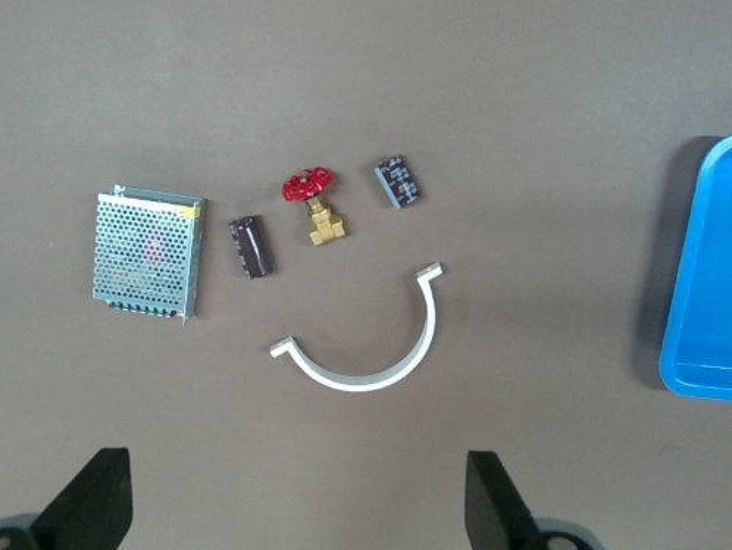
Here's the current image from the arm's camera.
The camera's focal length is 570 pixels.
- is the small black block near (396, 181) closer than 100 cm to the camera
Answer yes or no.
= yes
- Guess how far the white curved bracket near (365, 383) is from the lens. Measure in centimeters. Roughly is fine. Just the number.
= 61
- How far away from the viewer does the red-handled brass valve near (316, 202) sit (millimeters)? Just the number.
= 563
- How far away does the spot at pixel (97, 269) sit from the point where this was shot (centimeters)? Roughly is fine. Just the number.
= 57
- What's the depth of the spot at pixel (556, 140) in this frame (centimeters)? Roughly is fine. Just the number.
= 57
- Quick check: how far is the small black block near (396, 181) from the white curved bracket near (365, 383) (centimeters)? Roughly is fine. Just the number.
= 22
